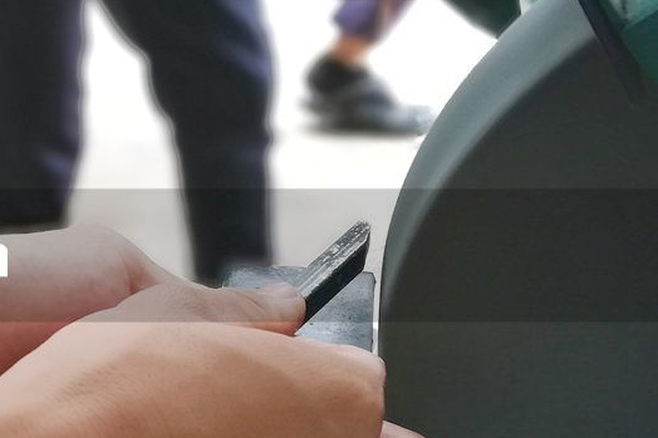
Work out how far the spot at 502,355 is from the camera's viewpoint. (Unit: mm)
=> The spot at 502,355 sits about 2111 mm away.
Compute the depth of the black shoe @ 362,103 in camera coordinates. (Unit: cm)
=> Somewhere near 341.6 cm.
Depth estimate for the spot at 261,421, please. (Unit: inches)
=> Close to 72.3 in.
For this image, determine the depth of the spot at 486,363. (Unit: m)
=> Somewhere near 2.118 m.
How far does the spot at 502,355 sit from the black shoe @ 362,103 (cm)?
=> Approximately 135.3 cm.
